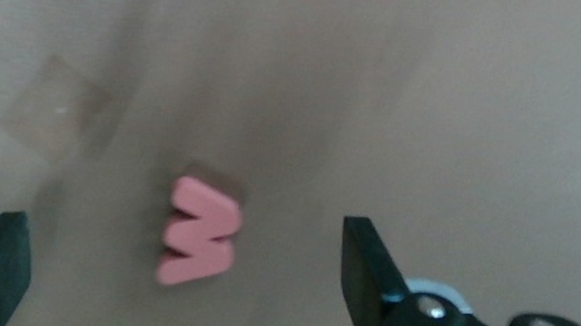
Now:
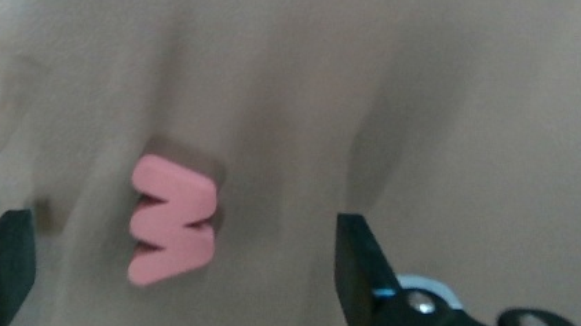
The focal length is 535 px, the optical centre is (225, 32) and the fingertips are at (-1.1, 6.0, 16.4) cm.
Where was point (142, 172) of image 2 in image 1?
[180, 192]
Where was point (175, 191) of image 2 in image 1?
[206, 210]
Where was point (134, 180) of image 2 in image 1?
[173, 198]
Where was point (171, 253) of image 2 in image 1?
[196, 260]
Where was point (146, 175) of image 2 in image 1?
[183, 194]
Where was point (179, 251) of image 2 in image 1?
[204, 259]
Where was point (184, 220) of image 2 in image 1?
[212, 234]
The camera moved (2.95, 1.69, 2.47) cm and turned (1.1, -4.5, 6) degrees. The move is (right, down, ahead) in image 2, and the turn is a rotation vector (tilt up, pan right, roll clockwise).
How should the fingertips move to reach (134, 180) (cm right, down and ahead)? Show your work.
In image 1: (173, 198)
Lens distortion: small
Without the rotation = (173, 198) rotated by (-1.1, 4.5, -6) degrees = (233, 211)
Disparity in x = 233 - 134 = 99 px
Pixels from centre = 233 - 225 = 8 px
Depth = (focal length · move right - pixels from centre · move ahead) / disparity = (535 · 2.95 - 8 · 2.47) / 99 = (1578.25 - 19.76) / 99 = 1558.49 / 99 = 15.7 cm
Right of the camera = (x - centre x) · depth / focal length = (134 - 225) · 15.7 / 535 = -2.7 cm
Down from the camera = (y - centre y) · depth / focal length = (180 - 32) · 15.7 / 535 = 4.3 cm
From the fingertips = (right, down, depth) - fingertips = (-2.7, 4.3, 15.7) - (-1.1, 6.0, 16.4) = (-1.6, -1.7, -0.7) cm
Between the fingers? maybe
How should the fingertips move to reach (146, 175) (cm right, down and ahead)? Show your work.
In image 1: (183, 194)
Lens distortion: small
Without the rotation = (183, 194) rotated by (-1.1, 4.5, -6) degrees = (243, 206)
Disparity in x = 243 - 146 = 97 px
Pixels from centre = 243 - 225 = 18 px
Depth = (focal length · move right - pixels from centre · move ahead) / disparity = (535 · 2.95 - 18 · 2.47) / 97 = (1578.25 - 44.46) / 97 = 1533.79 / 97 = 15.8 cm
Right of the camera = (x - centre x) · depth / focal length = (146 - 225) · 15.8 / 535 = -2.3 cm
Down from the camera = (y - centre y) · depth / focal length = (175 - 32) · 15.8 / 535 = 4.2 cm
From the fingertips = (right, down, depth) - fingertips = (-2.3, 4.2, 15.8) - (-1.1, 6.0, 16.4) = (-1.2, -1.8, -0.6) cm
Between the fingers? maybe
